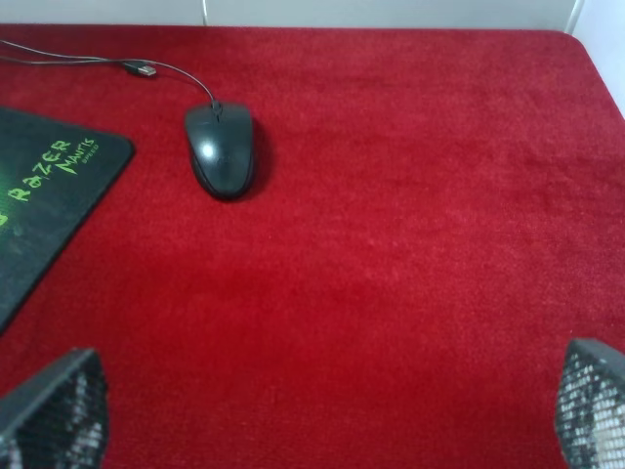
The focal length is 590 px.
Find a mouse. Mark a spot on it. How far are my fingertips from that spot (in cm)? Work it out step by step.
Where the fingertips would meet: at (326, 383), depth ≈ 12.0 cm
Mouse: at (220, 127), depth ≈ 48.5 cm
Forward = object depth - fingertip depth = 48.5 - 12.0 = 36.5 cm
Right of the fingertips ≈ -7.9 cm
Down from the fingertips ≈ -11.7 cm
Straight-line distance = √(forward² + right² + down²) = √(36.5² + (-7.9)² + (-11.7)²) = 39.1 cm
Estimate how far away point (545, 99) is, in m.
0.588
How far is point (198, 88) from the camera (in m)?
0.579
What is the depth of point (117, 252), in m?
0.448
